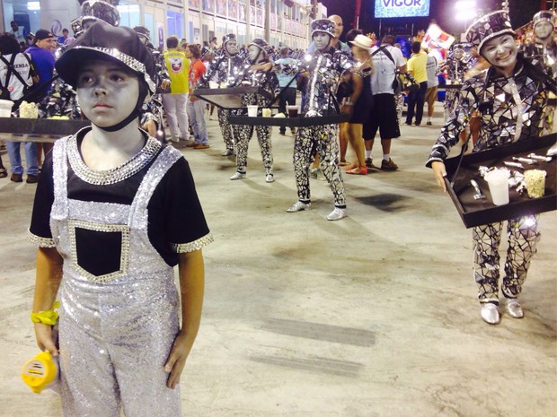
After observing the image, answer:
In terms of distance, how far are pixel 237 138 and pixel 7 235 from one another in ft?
10.3

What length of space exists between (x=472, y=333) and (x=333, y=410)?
115 centimetres

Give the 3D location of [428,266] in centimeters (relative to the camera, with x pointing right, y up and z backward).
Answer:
(120, -46, -402)

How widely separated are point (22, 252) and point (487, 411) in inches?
150

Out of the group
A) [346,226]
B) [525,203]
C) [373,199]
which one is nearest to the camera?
[525,203]

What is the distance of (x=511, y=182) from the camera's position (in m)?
2.53

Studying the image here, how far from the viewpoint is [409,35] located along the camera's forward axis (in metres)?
29.6

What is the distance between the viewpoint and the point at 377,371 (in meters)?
2.67

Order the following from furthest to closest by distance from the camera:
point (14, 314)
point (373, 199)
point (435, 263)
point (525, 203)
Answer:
point (373, 199), point (435, 263), point (14, 314), point (525, 203)

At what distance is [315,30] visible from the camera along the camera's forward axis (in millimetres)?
4883

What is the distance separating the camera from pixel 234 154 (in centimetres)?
885

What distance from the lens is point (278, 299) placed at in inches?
137

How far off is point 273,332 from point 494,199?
148 centimetres

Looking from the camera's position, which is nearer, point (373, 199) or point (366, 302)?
point (366, 302)

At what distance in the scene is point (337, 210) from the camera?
5.28 meters

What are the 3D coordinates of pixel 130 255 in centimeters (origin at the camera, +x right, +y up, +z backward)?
(-40, -13, -136)

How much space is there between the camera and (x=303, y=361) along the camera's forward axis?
109 inches

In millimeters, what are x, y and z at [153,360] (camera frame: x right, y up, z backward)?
(-353, -430, -1423)

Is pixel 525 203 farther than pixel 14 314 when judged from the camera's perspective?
No

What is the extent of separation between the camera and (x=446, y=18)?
30.1m

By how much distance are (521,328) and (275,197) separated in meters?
3.48

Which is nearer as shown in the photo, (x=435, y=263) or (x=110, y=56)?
(x=110, y=56)

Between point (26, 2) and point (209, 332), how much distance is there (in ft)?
51.0
